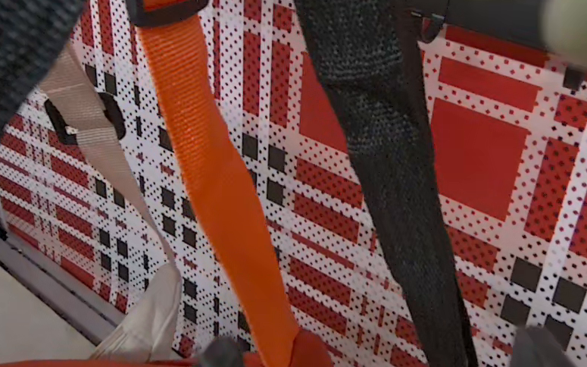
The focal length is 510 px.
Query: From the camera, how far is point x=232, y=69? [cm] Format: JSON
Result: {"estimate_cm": 46.1}
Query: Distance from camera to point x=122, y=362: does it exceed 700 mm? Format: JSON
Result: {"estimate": false}
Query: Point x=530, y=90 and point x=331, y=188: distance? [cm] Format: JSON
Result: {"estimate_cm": 19.3}
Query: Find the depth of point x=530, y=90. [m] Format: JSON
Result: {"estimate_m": 0.304}
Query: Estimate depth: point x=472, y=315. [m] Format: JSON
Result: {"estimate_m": 0.409}
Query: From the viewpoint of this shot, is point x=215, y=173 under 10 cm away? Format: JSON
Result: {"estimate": false}
